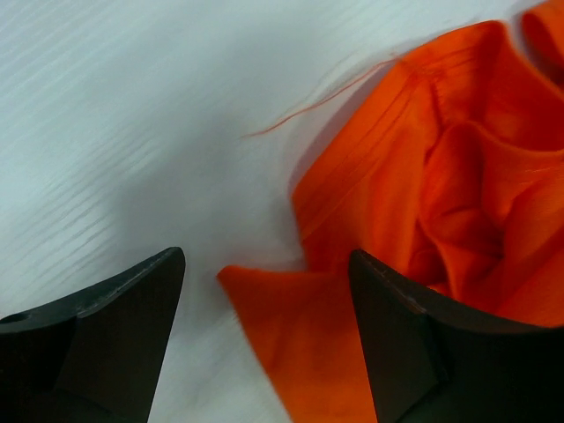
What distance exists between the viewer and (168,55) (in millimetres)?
137

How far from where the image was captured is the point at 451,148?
160 mm

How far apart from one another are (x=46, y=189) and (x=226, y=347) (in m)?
0.104

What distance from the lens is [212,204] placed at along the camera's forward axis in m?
0.152

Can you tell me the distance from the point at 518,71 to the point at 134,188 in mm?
174

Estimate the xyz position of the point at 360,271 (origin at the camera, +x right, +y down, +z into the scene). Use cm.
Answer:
(3.1, 2.1, 13.0)

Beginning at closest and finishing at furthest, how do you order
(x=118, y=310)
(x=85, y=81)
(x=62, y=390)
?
(x=62, y=390) → (x=118, y=310) → (x=85, y=81)

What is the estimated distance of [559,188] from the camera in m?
0.147

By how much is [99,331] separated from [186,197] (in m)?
0.075

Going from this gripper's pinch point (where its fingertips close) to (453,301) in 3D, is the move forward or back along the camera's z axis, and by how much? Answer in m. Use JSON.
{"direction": "back", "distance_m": 0.060}

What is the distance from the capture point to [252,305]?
0.155m

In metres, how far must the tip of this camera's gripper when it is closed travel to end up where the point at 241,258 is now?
0.016

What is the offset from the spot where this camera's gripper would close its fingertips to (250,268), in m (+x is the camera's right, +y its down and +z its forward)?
(-0.007, 0.007, 0.012)

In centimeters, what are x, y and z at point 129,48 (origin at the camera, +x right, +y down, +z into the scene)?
(-5.8, -6.6, 13.3)

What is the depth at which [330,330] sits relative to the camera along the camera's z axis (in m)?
0.152

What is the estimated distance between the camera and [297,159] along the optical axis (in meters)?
0.158

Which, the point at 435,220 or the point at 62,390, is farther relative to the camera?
the point at 435,220

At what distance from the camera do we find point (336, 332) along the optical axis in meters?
0.152

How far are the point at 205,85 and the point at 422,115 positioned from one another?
9.7 centimetres

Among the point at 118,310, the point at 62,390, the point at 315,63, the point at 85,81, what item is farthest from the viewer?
the point at 315,63

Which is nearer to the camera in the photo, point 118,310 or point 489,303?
point 118,310

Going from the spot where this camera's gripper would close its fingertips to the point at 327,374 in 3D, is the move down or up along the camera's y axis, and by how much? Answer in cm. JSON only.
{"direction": "down", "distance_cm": 5.4}

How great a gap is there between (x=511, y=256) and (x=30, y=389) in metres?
0.175

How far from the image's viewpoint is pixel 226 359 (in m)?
0.167

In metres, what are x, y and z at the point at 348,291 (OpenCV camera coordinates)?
(0.031, 0.032, 0.150)

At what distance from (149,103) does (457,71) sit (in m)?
0.138
